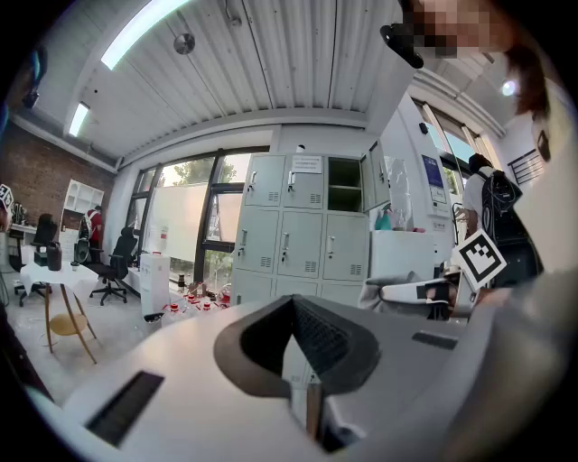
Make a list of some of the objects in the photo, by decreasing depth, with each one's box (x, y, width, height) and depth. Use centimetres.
gray metal locker: [245, 154, 39, 53]; 95.3 cm
gray metal locker: [282, 156, 42, 53]; 91.9 cm
gray metal locker: [235, 208, 44, 65]; 89.1 cm
gray metal locker: [277, 211, 46, 67]; 87.5 cm
gray metal locker: [233, 270, 39, 34]; 86.0 cm
gray metal locker: [275, 279, 42, 17]; 83.8 cm
gray metal locker: [323, 215, 45, 66]; 83.2 cm
white cabinet: [321, 283, 40, 24]; 79.5 cm
gray metal locker: [369, 142, 21, 65]; 68.1 cm
gray cloth: [358, 272, 73, 46]; 19.2 cm

